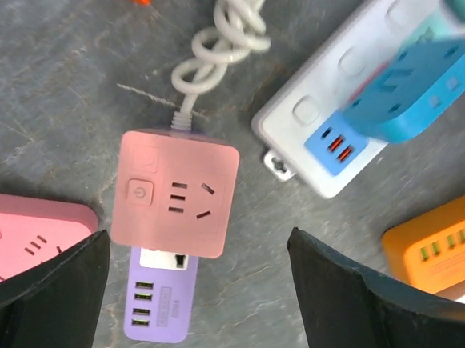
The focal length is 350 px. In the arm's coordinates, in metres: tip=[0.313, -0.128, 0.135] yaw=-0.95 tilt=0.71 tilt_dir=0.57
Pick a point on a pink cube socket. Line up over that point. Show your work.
Pink cube socket: pixel (174, 192)
Spot straight below the gripper: (198, 219)
Error right in the image ≈ -0.011 m
Error up in the image ≈ 0.014 m
Image right, in the arm's axes = (cos(yaw), sin(yaw)) = (cos(-0.95), sin(-0.95)) = (0.582, -0.813)
Image up, in the arm's axes = (-sin(yaw), cos(yaw)) = (0.813, 0.582)
Move = error right × image right + error up × image up = -0.011 × (0.582, -0.813) + 0.014 × (0.813, 0.582) = (0.005, 0.017) m
Goal = tip + move = (0.313, -0.128) + (0.005, 0.017) = (0.318, -0.111) m
Distance to move = √(0.005² + 0.017²) = 0.018 m
Lined up already (within 0.02 m)? 0.018 < 0.02, so yes
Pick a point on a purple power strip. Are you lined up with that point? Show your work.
Purple power strip: pixel (160, 305)
Spot straight below the gripper: (198, 219)
Error right in the image ≈ -0.025 m
Error up in the image ≈ -0.082 m
Image right, in the arm's axes = (cos(yaw), sin(yaw)) = (cos(-0.95), sin(-0.95)) = (0.582, -0.813)
Image up, in the arm's axes = (-sin(yaw), cos(yaw)) = (0.813, 0.582)
Move = error right × image right + error up × image up = -0.025 × (0.582, -0.813) + (-0.082) × (0.813, 0.582) = (-0.081, -0.027) m
Goal = tip + move = (0.313, -0.128) + (-0.081, -0.027) = (0.232, -0.155) m
Distance to move = √((-0.081)² + (-0.027)²) = 0.085 m
Lined up (within 0.02 m)? 0.085 ≥ 0.02, so no
